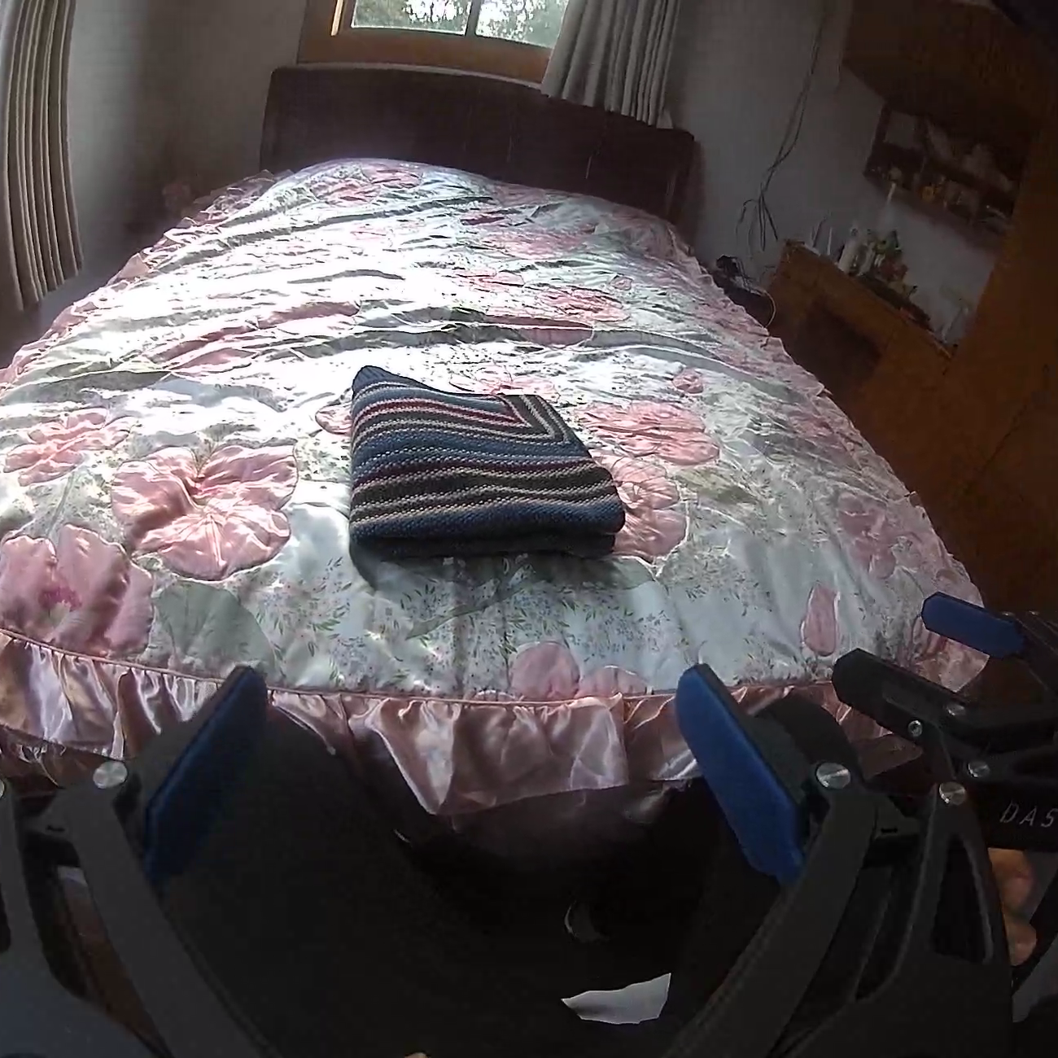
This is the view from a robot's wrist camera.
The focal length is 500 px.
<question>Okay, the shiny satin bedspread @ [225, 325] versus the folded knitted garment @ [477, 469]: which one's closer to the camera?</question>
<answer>the folded knitted garment</answer>
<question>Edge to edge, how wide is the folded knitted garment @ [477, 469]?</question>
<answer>roughly 10.3 inches</answer>
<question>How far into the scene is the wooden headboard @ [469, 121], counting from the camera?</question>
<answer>roughly 59.4 inches</answer>
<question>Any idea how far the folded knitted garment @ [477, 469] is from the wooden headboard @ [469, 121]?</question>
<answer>roughly 74.9 inches</answer>
